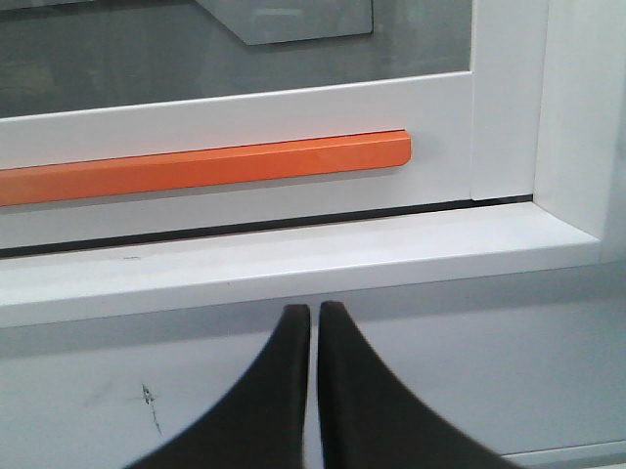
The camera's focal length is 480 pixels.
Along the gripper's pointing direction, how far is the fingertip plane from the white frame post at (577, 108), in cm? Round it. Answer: approx. 25 cm
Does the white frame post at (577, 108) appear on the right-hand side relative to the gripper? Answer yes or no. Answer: yes
